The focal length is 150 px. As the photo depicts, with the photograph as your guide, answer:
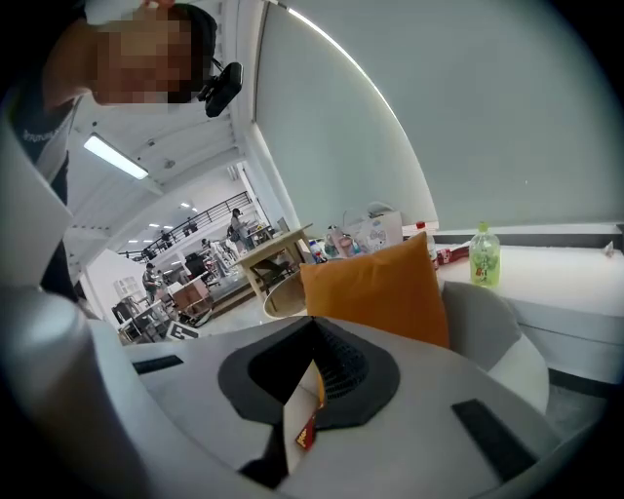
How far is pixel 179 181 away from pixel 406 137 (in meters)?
3.79

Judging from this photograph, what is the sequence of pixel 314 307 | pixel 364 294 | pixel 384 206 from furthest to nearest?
pixel 384 206 → pixel 314 307 → pixel 364 294

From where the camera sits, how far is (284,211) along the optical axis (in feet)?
6.90

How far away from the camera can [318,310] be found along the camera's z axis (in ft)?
1.20

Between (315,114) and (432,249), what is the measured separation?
1.10 metres

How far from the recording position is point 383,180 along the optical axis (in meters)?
0.73

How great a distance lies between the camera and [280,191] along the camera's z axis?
2052 millimetres

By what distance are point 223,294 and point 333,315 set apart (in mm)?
3201

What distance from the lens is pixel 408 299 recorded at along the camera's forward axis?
0.969 feet

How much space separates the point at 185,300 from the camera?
2.29 m

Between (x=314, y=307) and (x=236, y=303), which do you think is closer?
(x=314, y=307)

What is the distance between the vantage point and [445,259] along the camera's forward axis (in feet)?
1.59

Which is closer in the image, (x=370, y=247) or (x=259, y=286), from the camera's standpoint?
(x=370, y=247)

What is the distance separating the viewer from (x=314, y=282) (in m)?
0.40

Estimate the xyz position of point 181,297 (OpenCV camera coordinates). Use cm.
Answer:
(-257.1, 106.3, 225.4)

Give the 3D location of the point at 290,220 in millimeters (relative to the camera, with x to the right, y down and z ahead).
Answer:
(-325, -348, 2153)

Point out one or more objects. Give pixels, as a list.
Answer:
- book (304, 430)

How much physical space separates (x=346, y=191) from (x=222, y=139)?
9.209ft
